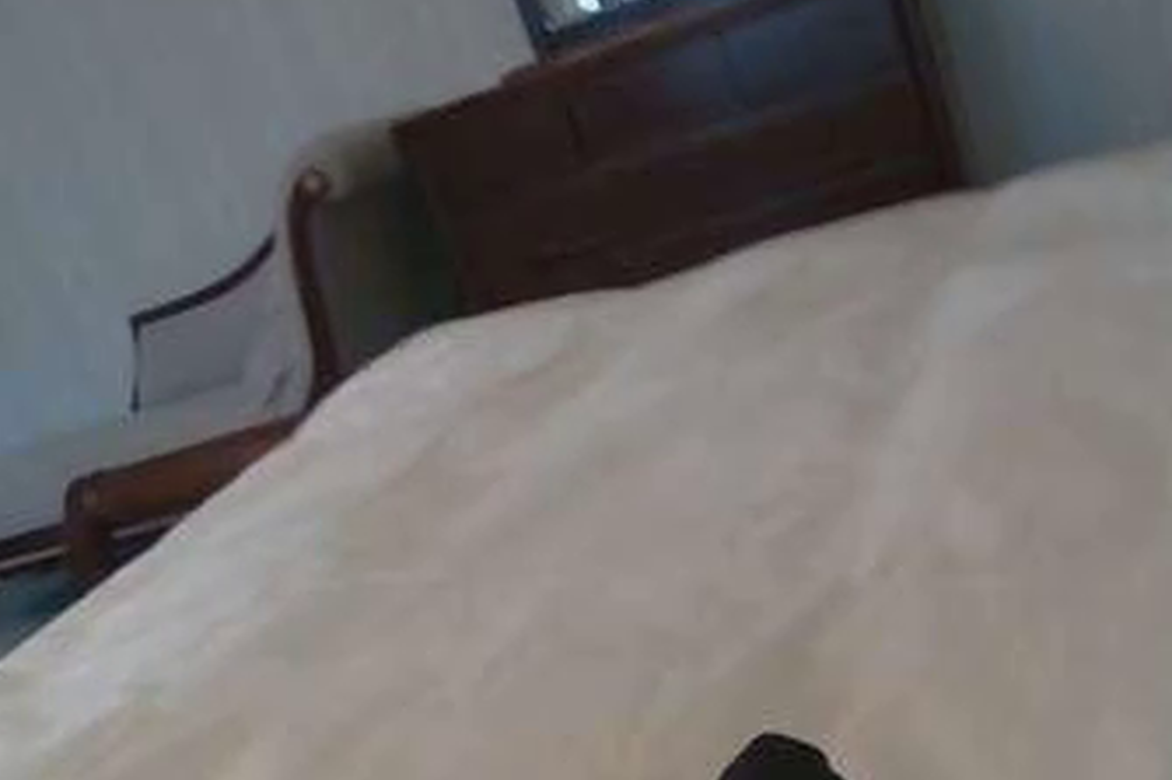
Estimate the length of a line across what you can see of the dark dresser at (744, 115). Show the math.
Real size ≈ 110.7 cm
Endpoints: (437, 209), (932, 58)
Size in the image = sqrt((932 - 437)^2 + (209 - 58)^2) = 518 px
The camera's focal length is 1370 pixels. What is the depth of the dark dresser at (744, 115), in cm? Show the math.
Distance = focal length * real size / size in the image = 1370 * 110.7 / 518 = 292.8 cm
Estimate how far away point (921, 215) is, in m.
1.32
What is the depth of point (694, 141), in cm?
284.3
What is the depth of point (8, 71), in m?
3.63
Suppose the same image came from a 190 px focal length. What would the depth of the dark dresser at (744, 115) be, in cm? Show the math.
Distance = focal length * real size / size in the image = 190 * 110.7 / 518 = 40.6 cm
